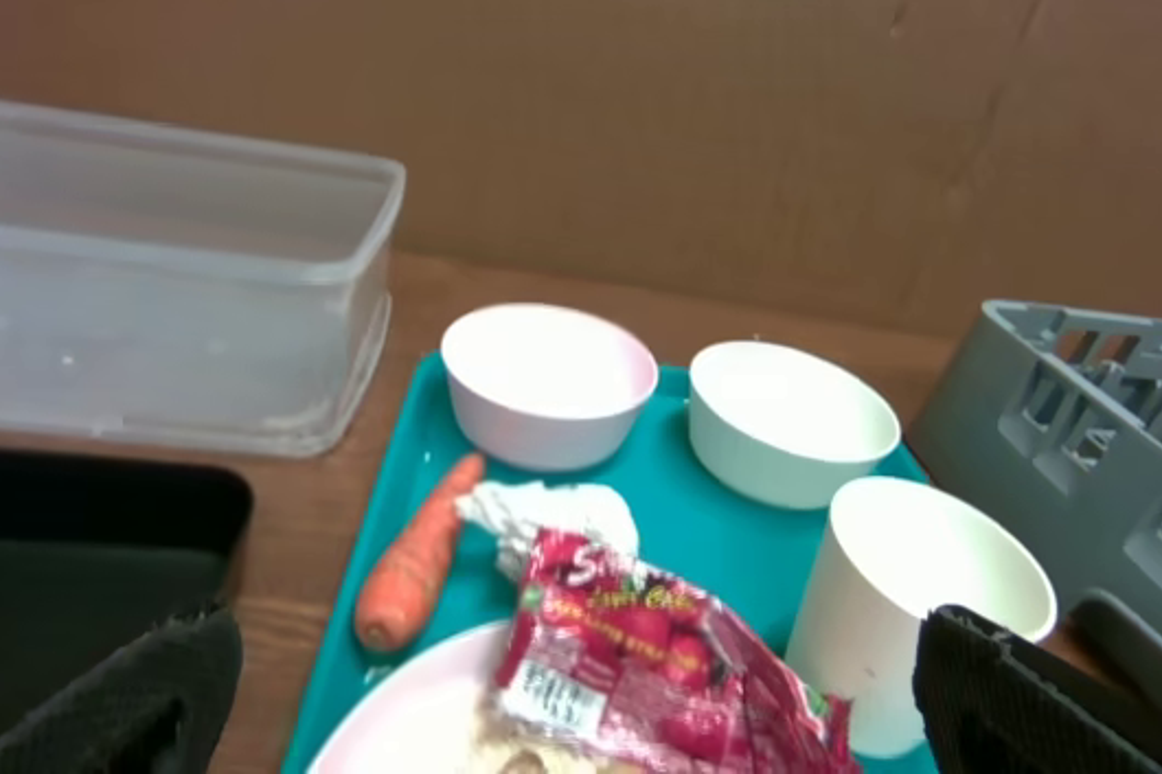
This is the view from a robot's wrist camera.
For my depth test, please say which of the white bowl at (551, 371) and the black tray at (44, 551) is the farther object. white bowl
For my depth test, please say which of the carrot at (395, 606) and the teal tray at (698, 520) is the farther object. teal tray
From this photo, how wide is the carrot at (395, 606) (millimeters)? 24
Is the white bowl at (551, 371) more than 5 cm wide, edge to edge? yes
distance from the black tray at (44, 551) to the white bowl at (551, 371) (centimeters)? 25.9
